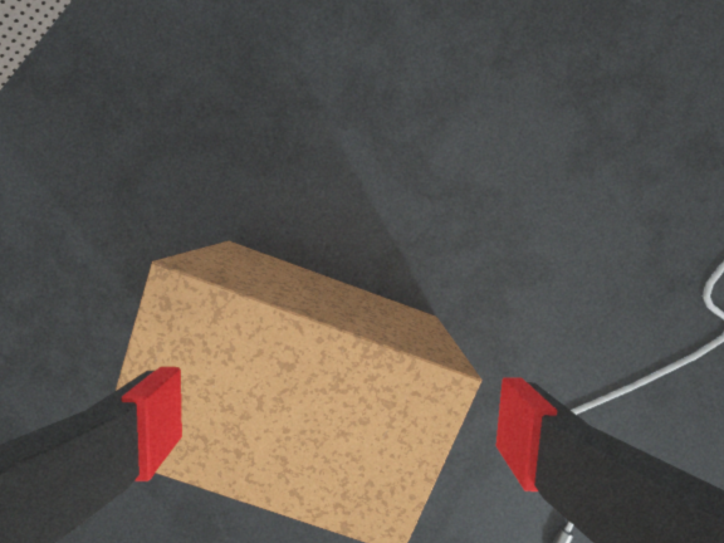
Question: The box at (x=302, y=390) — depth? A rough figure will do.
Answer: Around 16 centimeters

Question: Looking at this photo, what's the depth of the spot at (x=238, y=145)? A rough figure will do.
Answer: Around 22 centimeters

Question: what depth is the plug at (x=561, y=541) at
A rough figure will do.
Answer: Around 27 centimeters

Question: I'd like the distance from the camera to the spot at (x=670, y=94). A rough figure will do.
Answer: Around 22 centimeters

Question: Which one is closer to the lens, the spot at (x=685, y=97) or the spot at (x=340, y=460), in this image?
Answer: The spot at (x=340, y=460)

